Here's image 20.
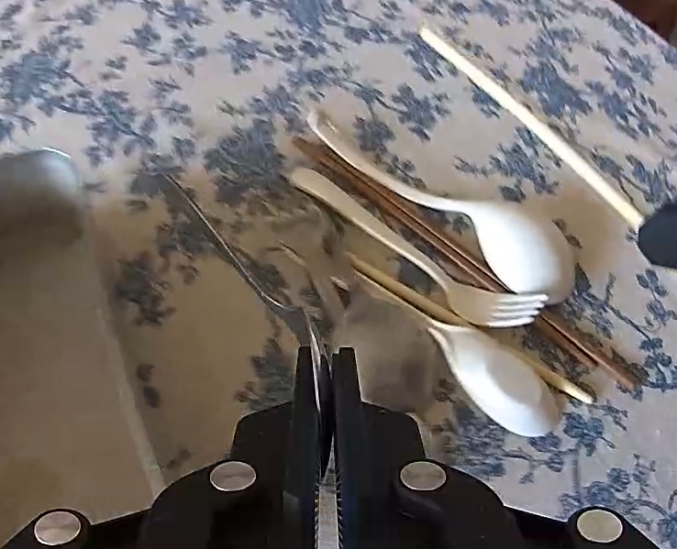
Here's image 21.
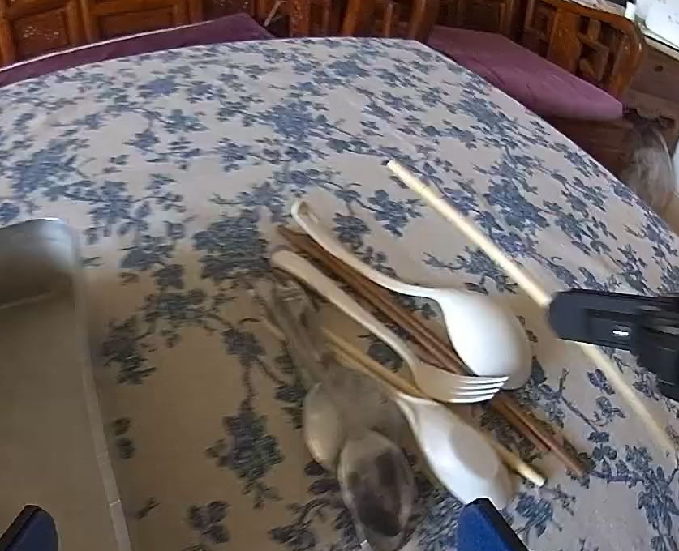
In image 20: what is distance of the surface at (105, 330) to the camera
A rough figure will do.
The surface at (105, 330) sits about 25 cm away.
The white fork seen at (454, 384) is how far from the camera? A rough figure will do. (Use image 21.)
That's 24 cm.
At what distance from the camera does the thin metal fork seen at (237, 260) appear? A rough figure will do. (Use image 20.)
Close to 27 cm.
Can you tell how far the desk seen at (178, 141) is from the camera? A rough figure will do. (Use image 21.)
The camera is 41 cm from the desk seen at (178, 141).
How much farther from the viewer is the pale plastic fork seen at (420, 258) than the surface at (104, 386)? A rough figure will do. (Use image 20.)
by 4 cm
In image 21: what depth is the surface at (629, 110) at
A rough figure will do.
Roughly 136 cm.
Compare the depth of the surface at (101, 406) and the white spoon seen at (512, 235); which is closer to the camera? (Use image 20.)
The surface at (101, 406) is in front.
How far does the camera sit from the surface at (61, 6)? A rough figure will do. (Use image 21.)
Close to 97 cm.
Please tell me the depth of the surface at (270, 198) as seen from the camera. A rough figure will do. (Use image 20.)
Depth: 30 cm.
